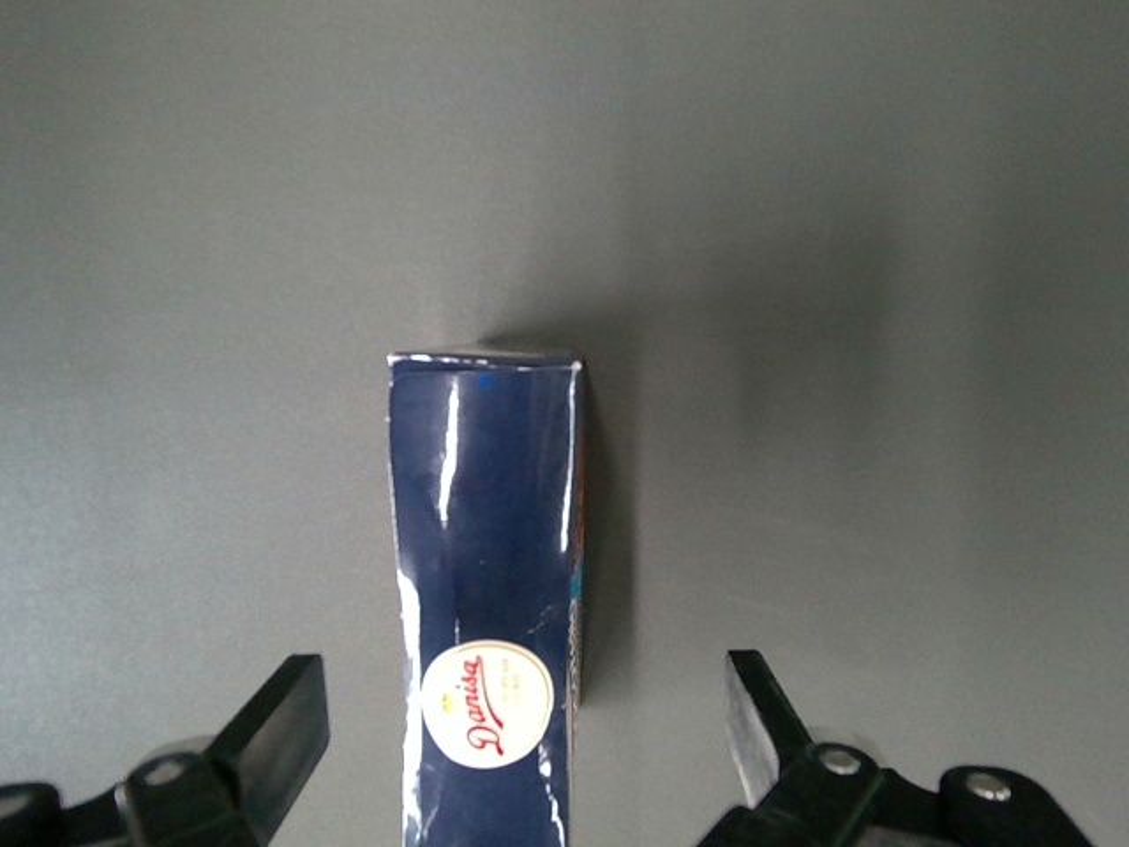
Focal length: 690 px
true width of the round white logo: 2.9 centimetres
distance from the round white logo located at (491, 701) to the cookie box located at (491, 618): 1.9 centimetres
camera-to-cookie box distance: 14.6 centimetres
